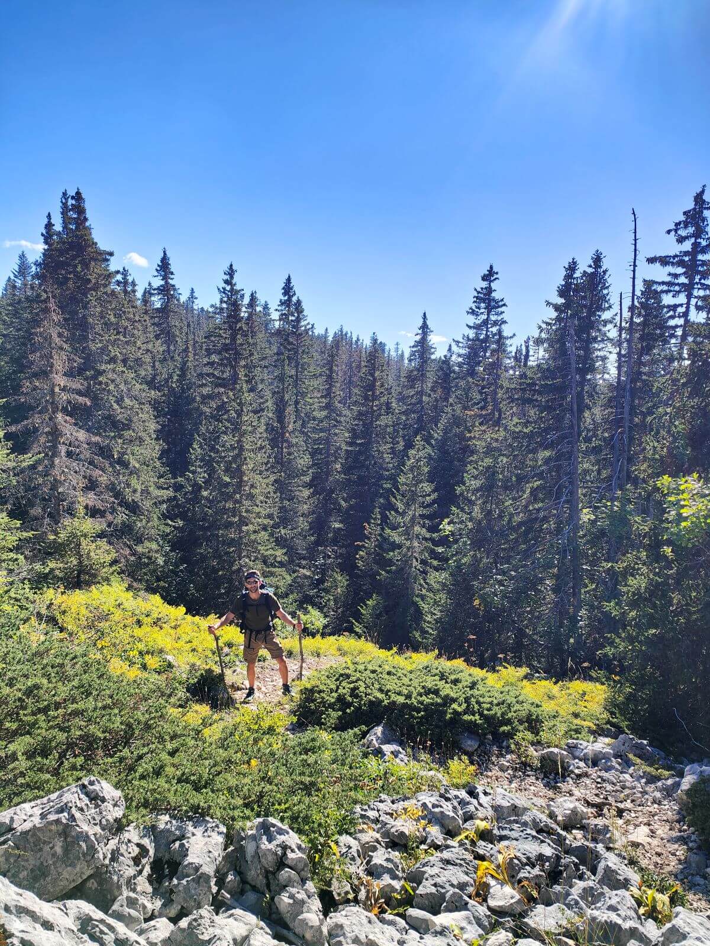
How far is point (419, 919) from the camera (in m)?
3.799
